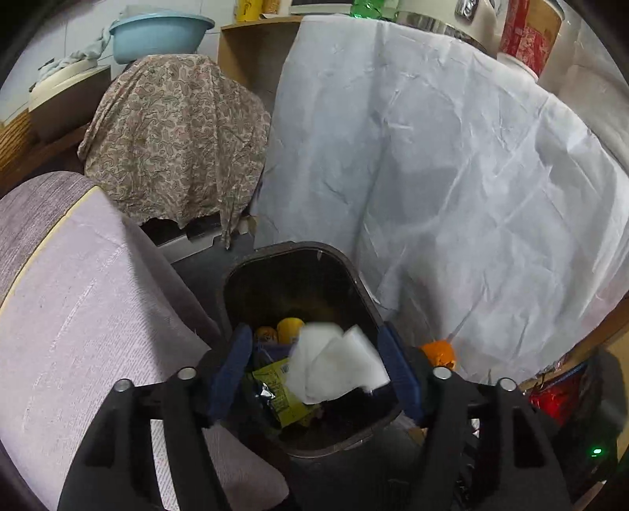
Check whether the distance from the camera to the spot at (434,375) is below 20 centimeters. yes
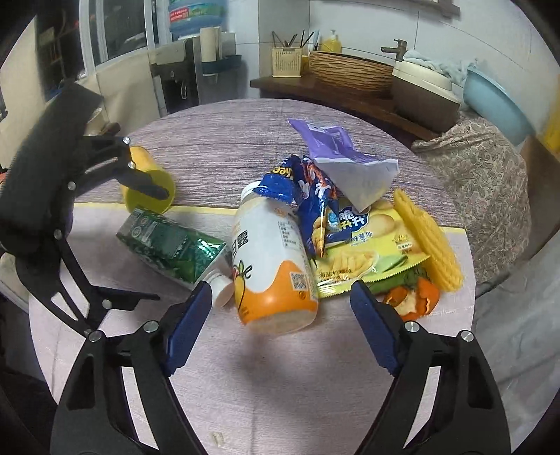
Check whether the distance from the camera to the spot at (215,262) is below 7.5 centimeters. no
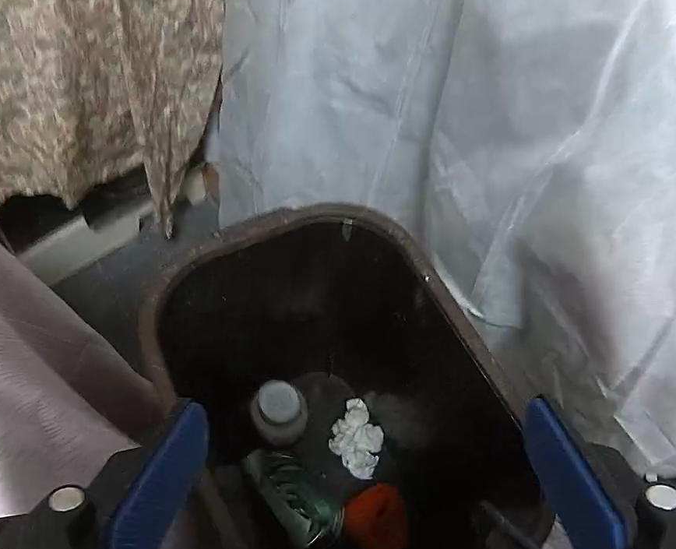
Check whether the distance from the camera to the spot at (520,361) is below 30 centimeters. no
